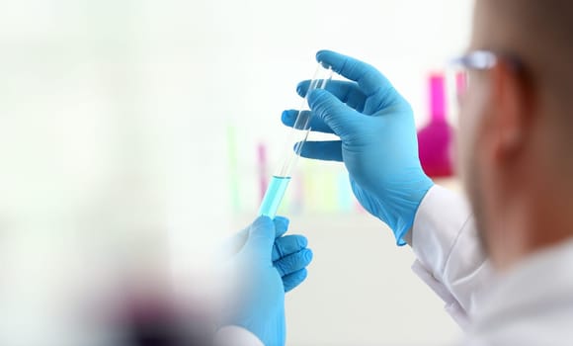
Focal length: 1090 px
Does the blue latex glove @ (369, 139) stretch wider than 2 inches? yes
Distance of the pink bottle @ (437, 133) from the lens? Somewhere near 57 inches.
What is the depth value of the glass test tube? About 41 inches.
